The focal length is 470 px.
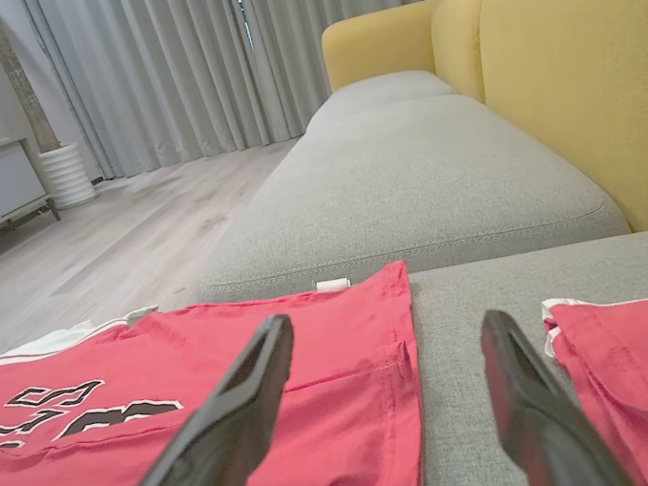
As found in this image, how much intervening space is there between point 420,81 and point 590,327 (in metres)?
1.95

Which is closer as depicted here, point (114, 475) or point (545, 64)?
point (114, 475)

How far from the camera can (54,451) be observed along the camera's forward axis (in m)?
0.26

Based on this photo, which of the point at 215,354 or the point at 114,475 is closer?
the point at 114,475

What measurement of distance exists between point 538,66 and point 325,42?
79.89 inches

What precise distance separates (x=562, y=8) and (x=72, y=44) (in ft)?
12.39

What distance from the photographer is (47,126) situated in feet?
10.57

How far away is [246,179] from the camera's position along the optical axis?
2.76 metres

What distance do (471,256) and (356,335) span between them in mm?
273

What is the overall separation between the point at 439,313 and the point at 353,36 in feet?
8.50

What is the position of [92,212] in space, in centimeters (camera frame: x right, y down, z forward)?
(-136.1, -17.1, 298.0)

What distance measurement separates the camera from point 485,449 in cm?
19.7

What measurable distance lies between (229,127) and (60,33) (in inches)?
50.75

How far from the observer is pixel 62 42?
366.4 centimetres

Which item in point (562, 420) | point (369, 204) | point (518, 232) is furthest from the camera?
point (369, 204)

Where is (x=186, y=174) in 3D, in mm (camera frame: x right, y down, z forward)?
(-926, -460, 3405)

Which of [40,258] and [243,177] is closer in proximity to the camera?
[40,258]

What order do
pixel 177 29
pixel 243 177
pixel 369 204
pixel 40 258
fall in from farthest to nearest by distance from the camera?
pixel 177 29, pixel 243 177, pixel 40 258, pixel 369 204

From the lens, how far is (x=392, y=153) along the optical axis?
0.83m

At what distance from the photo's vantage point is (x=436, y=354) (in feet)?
0.88

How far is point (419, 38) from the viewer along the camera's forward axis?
254.3cm

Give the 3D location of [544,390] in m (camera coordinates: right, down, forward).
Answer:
(0.041, 0.027, 0.081)

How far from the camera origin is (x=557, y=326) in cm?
23.8
